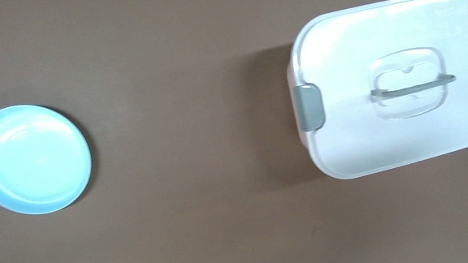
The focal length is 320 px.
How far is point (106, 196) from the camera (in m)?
0.568
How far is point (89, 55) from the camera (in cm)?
52.5
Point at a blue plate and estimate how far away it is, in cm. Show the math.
Position in the image: (43, 152)
Edge pixels: (44, 107), (44, 213)
Apparent span = 213 - 107 = 106 px
True span ≈ 18.2 cm
Depth = focal length × true span / apparent span = 320 × 18.2 / 106 = 54.9 cm
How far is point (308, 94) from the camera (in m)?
0.434
